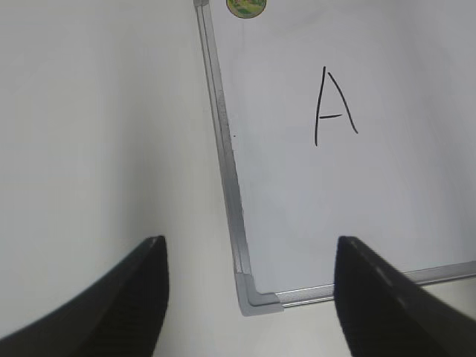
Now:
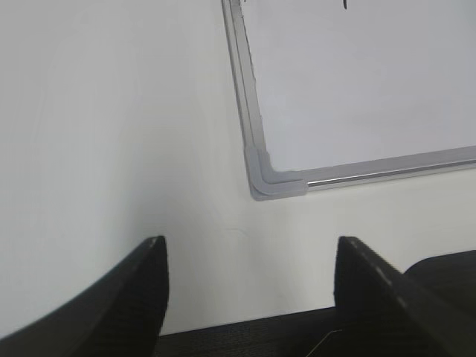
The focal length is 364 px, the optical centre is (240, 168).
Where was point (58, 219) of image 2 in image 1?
hidden
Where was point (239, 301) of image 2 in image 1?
out of view
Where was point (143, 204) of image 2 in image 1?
hidden
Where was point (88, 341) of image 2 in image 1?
on the gripper
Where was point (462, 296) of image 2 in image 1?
out of view
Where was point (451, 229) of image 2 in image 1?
hidden
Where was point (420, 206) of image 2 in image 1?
hidden
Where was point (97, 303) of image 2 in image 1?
on the gripper
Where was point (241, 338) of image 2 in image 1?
out of view
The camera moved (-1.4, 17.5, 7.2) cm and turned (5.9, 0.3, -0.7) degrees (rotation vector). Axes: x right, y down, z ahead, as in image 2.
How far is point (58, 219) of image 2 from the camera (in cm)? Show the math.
Match in image 1: hidden, so can't triangulate
Depth: about 30.8 cm
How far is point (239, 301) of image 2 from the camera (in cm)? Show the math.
Match in image 1: out of view, so can't triangulate
Depth: about 27.9 cm
